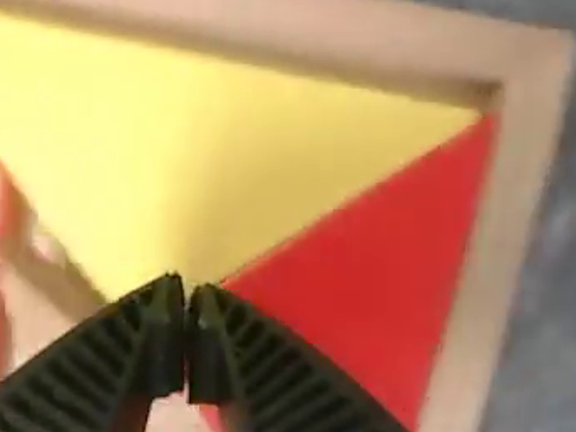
Is pixel (87, 262) more in the foreground than pixel (109, 365)?
Answer: no
Is pixel (201, 277) more in the foreground than pixel (131, 339)?
Answer: no
Could you work out the distance between pixel (5, 106) and pixel (496, 30)?
Answer: approximately 80 mm
Camera distance of pixel (496, 30)?
Answer: approximately 120 mm
Find the distance between pixel (109, 365) and pixel (131, 339).
Answer: approximately 6 mm
What's the length of the vector from pixel (201, 277) to pixel (466, 183)?
Answer: approximately 47 mm
